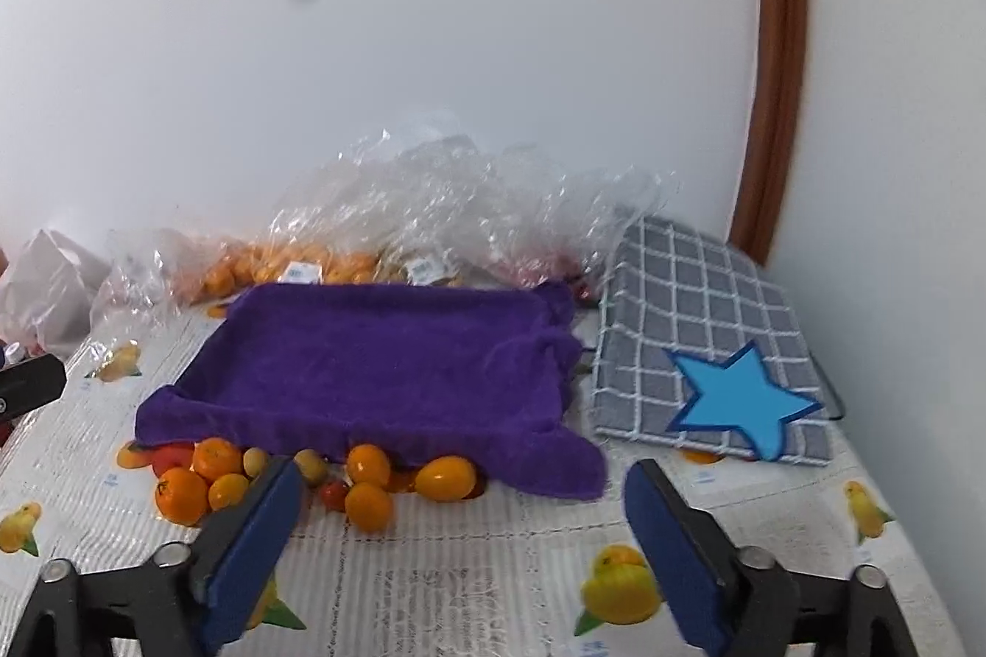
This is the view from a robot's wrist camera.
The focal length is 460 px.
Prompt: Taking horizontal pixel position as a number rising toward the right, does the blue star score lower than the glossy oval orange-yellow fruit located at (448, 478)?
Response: No

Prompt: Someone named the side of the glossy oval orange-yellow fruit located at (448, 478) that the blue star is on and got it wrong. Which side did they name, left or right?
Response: Left

